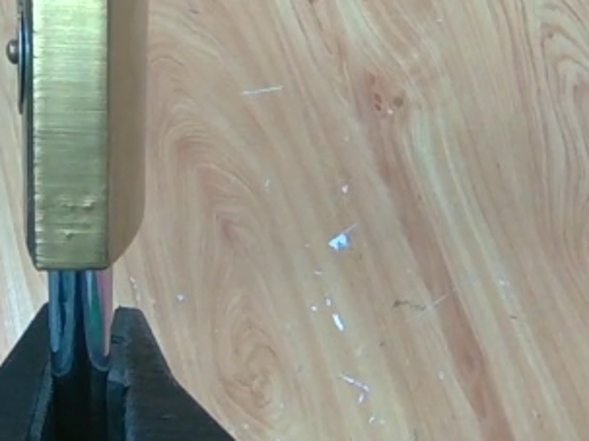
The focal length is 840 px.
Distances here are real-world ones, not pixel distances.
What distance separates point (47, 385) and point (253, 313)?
0.32 metres

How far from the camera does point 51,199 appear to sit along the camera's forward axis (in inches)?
3.60

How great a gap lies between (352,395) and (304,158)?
12.5cm

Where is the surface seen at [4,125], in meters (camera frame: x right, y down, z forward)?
(-0.160, -0.053, 0.442)

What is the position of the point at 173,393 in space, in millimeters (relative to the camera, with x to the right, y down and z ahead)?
(-15, 21, 100)

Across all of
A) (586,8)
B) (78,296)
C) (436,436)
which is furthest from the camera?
(586,8)

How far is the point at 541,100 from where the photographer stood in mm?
473

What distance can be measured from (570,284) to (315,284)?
0.12 m

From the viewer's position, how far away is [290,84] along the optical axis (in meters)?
0.46

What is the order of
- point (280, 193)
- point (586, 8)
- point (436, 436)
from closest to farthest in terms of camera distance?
point (436, 436), point (280, 193), point (586, 8)

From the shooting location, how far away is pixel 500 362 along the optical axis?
0.43m

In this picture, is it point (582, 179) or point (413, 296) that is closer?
point (413, 296)

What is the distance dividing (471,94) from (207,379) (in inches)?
8.17

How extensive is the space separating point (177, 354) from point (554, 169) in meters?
0.21

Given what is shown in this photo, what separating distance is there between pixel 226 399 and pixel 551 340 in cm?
15.8

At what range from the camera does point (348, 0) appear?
19.05 inches

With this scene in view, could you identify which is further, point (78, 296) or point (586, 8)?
point (586, 8)

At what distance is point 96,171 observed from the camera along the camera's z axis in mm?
92

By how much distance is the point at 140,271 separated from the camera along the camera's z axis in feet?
1.39

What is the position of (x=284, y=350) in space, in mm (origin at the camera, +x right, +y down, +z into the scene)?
(-6, 64, 417)

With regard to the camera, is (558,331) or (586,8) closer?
(558,331)

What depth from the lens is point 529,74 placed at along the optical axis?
0.48 m

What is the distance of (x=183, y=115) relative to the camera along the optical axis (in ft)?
1.49
